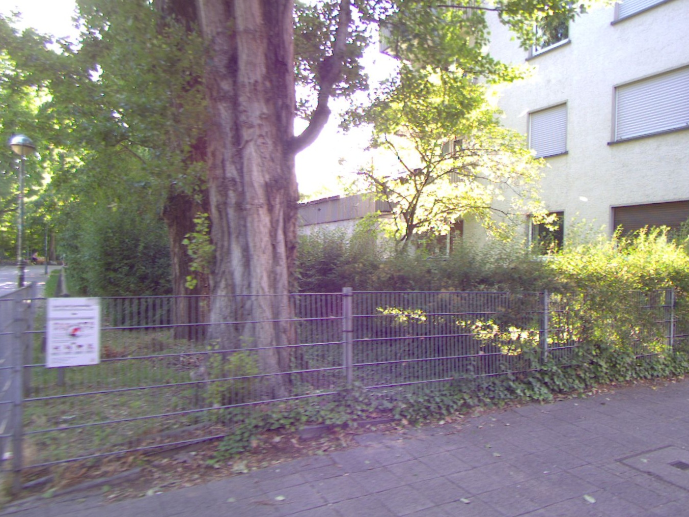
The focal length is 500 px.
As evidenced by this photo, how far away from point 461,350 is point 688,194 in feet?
27.7

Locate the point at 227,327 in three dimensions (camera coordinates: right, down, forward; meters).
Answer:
(-1.13, 0.64, 4.81)

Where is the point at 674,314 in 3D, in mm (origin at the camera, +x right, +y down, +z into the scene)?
(4440, 726, 6801)

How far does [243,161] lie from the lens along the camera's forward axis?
461cm

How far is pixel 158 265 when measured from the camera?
399 inches

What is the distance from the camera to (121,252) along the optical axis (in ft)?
33.4

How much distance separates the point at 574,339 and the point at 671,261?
2.54 metres

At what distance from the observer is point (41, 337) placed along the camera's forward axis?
10.1 ft

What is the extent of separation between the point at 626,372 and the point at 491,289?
233 cm

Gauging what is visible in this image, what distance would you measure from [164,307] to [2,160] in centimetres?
3514

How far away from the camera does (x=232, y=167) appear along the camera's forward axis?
4.68m

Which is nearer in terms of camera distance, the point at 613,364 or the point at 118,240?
the point at 613,364

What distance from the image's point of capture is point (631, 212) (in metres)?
11.8

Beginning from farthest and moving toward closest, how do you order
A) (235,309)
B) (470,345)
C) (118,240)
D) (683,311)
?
(118,240), (683,311), (470,345), (235,309)

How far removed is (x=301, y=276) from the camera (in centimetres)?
919

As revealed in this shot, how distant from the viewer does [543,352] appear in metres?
5.54

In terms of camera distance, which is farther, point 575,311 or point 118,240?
point 118,240

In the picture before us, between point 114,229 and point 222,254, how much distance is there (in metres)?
6.56

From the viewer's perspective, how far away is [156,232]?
1226 cm

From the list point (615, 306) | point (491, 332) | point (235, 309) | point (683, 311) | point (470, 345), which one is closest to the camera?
point (235, 309)

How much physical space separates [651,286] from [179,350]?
20.6 feet

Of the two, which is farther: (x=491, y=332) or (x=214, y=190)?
(x=491, y=332)

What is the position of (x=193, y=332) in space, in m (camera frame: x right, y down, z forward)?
(-2.48, 1.16, 8.17)
